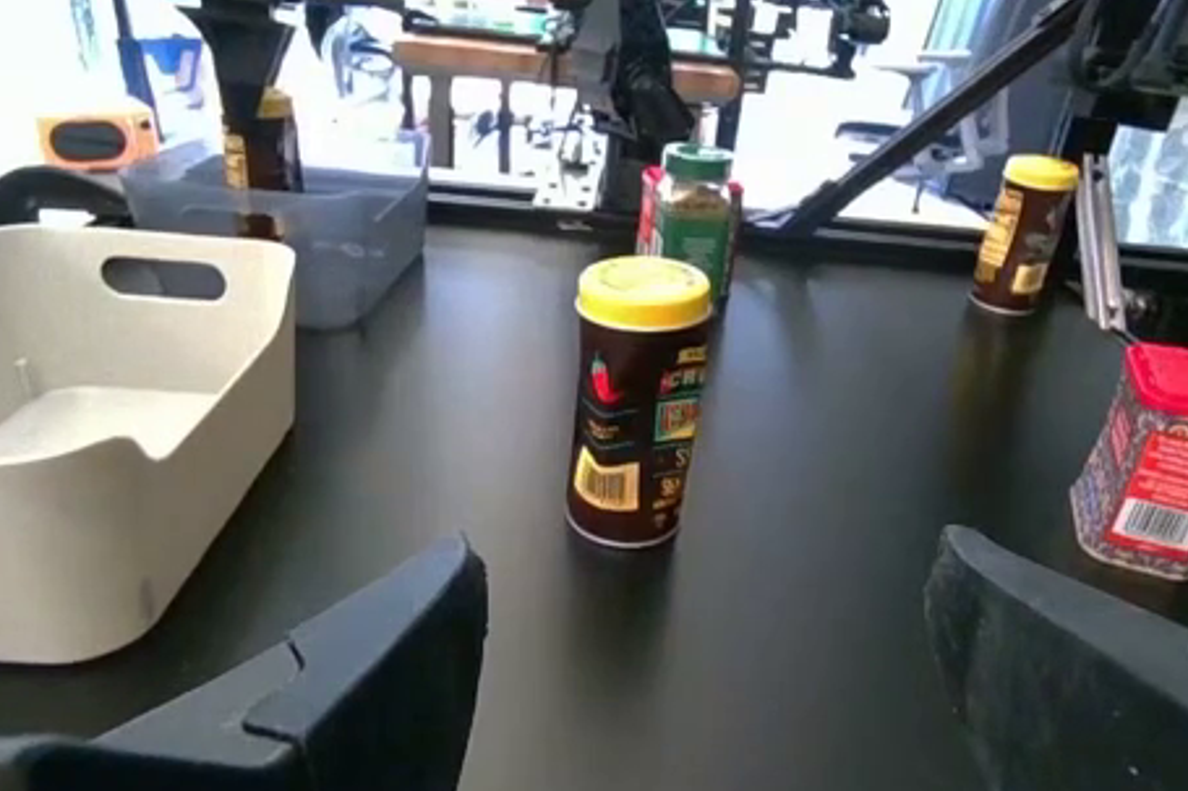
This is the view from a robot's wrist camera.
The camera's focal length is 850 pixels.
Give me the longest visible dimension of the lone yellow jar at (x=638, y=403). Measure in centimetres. 12.2cm
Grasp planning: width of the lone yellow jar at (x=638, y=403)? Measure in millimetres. 49mm
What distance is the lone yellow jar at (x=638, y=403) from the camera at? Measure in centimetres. 32.7cm
